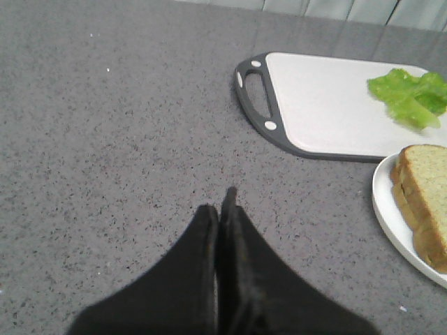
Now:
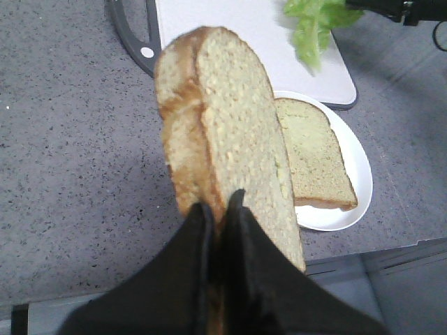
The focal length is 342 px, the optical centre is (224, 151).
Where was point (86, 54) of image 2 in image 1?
[218, 131]
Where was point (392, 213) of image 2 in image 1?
out of view
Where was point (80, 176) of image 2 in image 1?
hidden
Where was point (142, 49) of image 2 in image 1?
[266, 123]
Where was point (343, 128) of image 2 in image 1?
out of view
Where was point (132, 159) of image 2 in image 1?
[266, 219]
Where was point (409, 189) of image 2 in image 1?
out of view
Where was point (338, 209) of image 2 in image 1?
out of view
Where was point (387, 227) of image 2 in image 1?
out of view
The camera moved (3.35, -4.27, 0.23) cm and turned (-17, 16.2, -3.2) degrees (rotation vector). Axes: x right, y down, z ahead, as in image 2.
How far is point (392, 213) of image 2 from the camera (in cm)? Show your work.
Match in image 1: out of view, so can't triangulate
Estimated depth ≈ 43.9 cm
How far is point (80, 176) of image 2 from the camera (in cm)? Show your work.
Match in image 1: hidden, so can't triangulate
Estimated depth ≈ 30.6 cm
